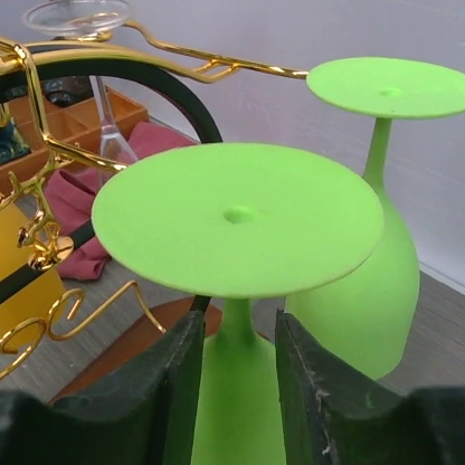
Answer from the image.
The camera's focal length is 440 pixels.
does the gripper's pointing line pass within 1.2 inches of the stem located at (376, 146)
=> no
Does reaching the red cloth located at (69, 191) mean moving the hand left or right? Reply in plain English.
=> To line up with the red cloth located at (69, 191), the gripper must shift left.
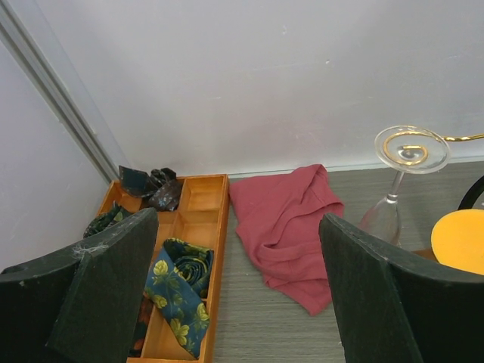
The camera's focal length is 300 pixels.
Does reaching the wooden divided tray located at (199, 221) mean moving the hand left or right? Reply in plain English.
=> To line up with the wooden divided tray located at (199, 221), the gripper must shift left.
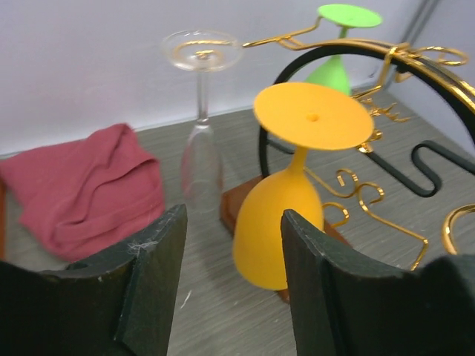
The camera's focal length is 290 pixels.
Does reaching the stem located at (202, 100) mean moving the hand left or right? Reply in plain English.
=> To line up with the stem located at (202, 100), the gripper must shift left.
